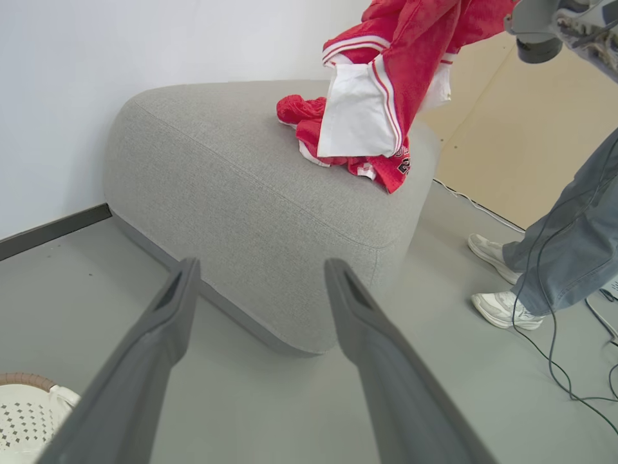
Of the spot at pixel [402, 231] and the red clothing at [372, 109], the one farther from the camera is the spot at pixel [402, 231].
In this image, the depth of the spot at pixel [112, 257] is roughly 0.615 metres.
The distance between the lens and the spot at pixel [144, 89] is 0.563 metres.
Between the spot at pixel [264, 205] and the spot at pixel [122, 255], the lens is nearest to the spot at pixel [264, 205].
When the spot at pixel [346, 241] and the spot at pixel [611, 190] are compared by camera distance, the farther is the spot at pixel [611, 190].
